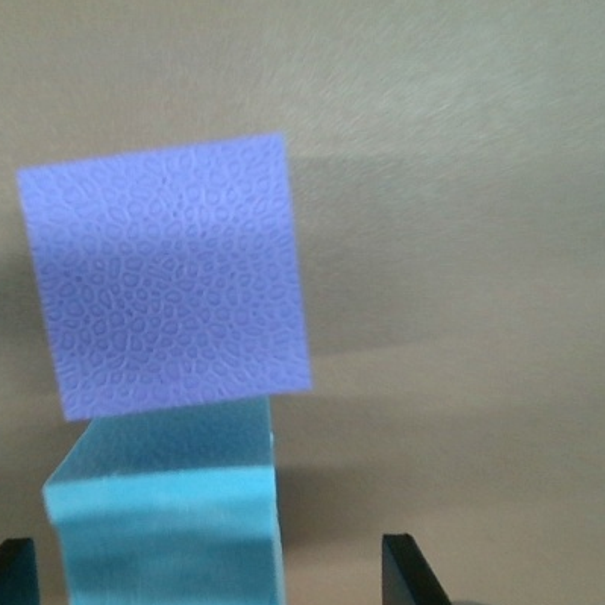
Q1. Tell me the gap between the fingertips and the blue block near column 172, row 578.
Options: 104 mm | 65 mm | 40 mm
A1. 40 mm

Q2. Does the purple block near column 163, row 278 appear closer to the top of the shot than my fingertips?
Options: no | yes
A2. yes

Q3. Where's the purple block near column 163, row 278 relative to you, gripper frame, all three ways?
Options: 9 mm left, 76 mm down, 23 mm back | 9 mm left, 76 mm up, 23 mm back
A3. 9 mm left, 76 mm up, 23 mm back

